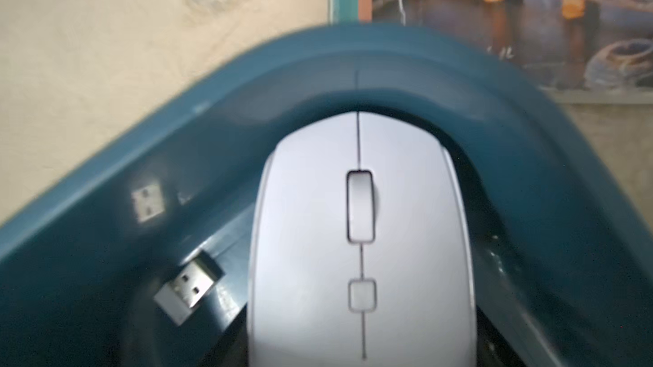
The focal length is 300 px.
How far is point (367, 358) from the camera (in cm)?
6.7
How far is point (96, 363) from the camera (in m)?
0.102
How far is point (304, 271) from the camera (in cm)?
7.1
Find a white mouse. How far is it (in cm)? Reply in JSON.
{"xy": [364, 310], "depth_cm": 6.9}
